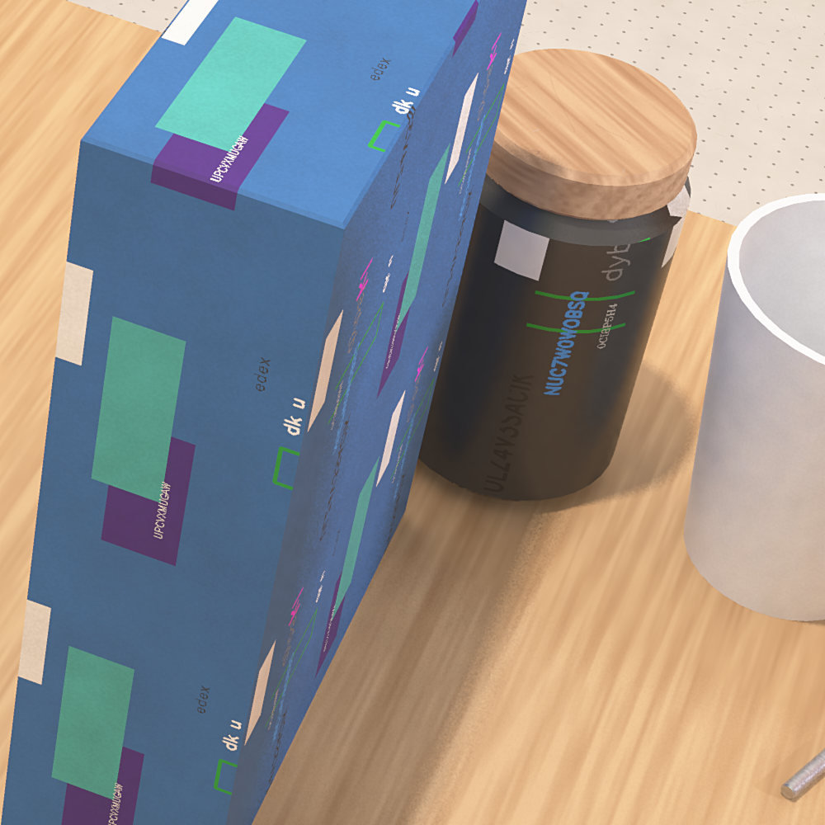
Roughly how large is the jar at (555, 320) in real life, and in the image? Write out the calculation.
Actual size ≈ 12.9 cm
Edge pixels: (513, 500), (618, 59)
Size in the image = √((618 - 513)² + (500 - 59)²) = 453 px
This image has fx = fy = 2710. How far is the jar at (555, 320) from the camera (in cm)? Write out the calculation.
Distance from the camera = focal length × actual size / size in the image = 2710 × 12.9 / 453 = 77.2 cm
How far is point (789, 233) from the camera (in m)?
0.755
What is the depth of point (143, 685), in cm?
61.3
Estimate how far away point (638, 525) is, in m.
0.789
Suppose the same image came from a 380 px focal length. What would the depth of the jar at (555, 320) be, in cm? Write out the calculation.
Distance from the camera = focal length × actual size / size in the image = 380 × 12.9 / 453 = 10.8 cm
